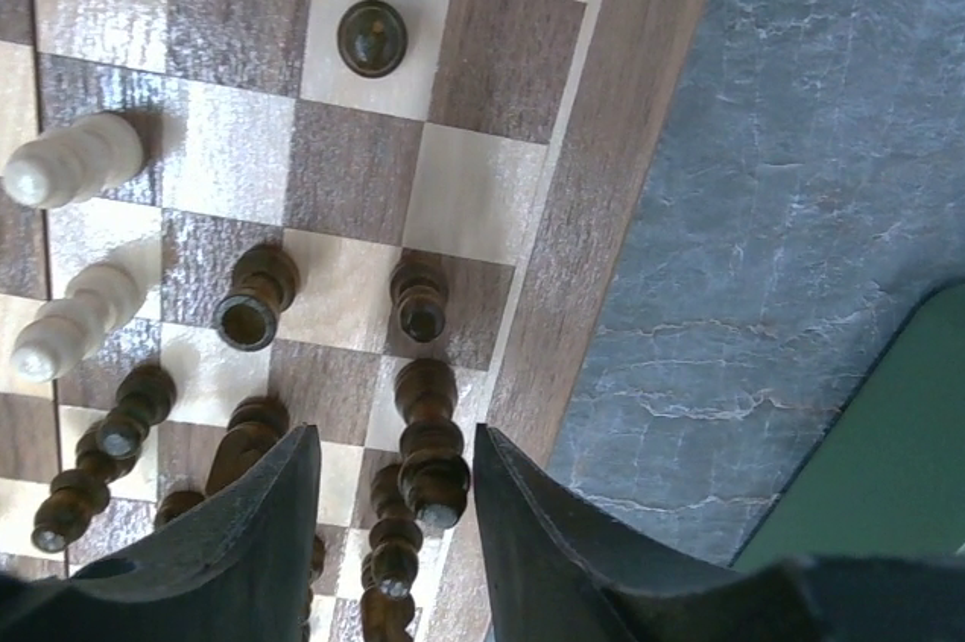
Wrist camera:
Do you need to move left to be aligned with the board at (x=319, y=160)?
yes
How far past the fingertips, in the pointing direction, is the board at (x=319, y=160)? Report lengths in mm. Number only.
56
